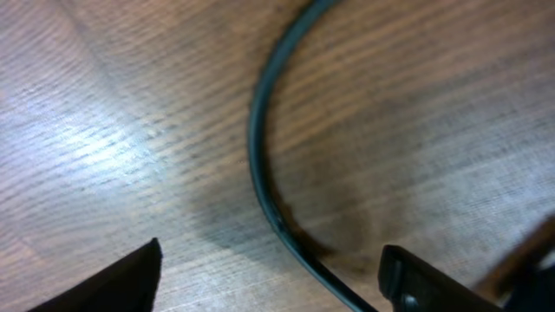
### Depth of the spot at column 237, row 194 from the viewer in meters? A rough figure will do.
0.11 meters

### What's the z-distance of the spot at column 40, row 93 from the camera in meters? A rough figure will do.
0.10 meters

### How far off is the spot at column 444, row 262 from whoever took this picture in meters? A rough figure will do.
0.11 meters

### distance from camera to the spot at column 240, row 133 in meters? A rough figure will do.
0.10 meters

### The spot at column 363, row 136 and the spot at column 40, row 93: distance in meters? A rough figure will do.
0.12 meters

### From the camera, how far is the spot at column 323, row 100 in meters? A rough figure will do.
0.09 meters

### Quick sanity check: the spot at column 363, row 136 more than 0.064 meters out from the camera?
yep

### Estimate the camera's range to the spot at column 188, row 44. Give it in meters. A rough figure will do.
0.09 meters

